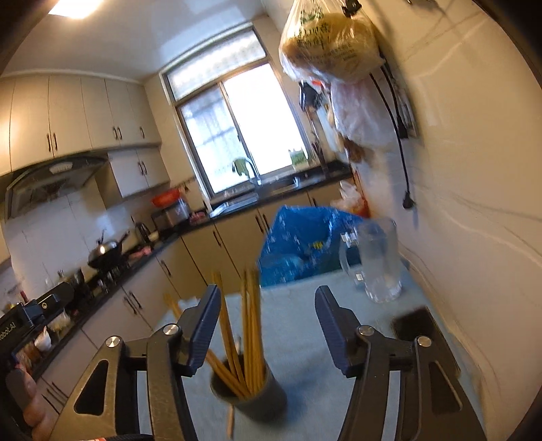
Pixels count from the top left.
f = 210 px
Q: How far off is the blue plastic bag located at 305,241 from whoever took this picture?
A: About 0.797 meters.
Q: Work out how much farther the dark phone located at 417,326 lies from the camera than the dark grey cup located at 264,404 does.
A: About 0.057 meters.
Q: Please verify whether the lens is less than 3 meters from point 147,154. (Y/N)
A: Y.
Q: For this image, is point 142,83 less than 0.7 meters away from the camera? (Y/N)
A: N.
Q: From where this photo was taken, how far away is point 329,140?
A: About 1.488 meters.
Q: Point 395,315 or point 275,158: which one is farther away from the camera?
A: Point 275,158.
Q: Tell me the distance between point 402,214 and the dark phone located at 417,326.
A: About 0.485 meters.
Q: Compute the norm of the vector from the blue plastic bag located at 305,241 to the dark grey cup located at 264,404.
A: About 0.642 meters.
